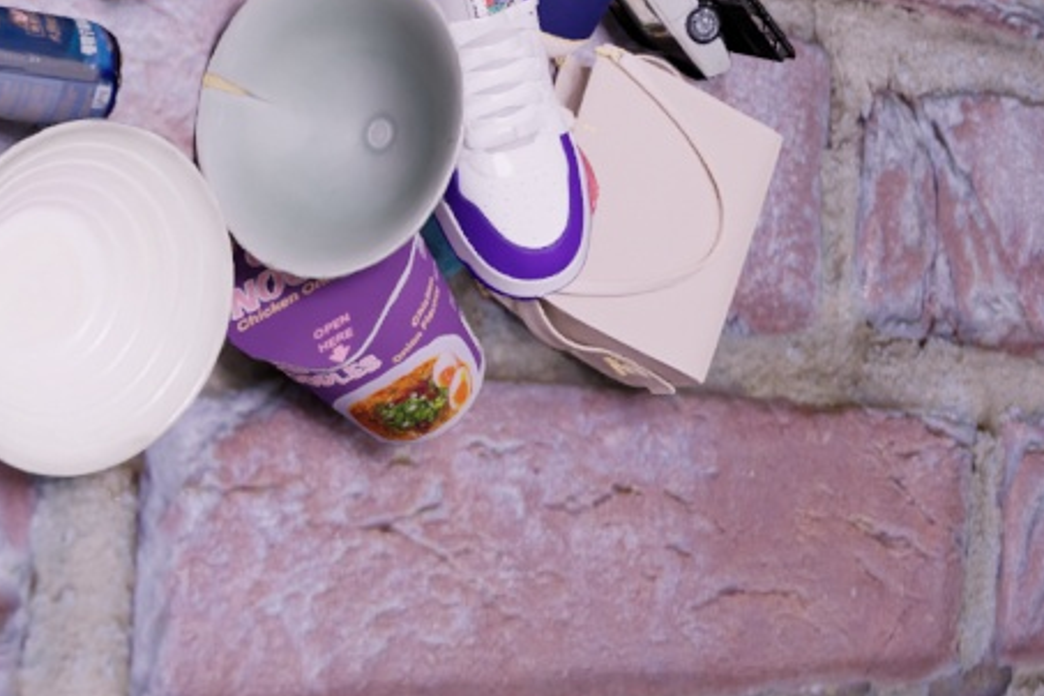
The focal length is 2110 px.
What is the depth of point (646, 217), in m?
1.260
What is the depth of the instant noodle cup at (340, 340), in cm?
116.6
